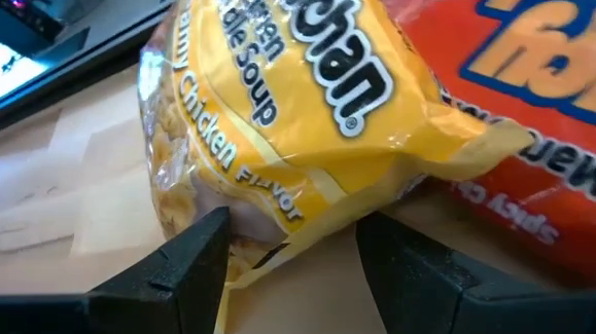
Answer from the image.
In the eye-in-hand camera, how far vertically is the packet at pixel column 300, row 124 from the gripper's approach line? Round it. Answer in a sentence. Aligning the fingers with the packet at pixel column 300, row 124, as seen in the wrist camera, takes a vertical move of 4 centimeters up.
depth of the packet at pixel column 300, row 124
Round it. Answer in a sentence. In this image, the depth of the packet at pixel column 300, row 124 is roughly 8 centimeters.
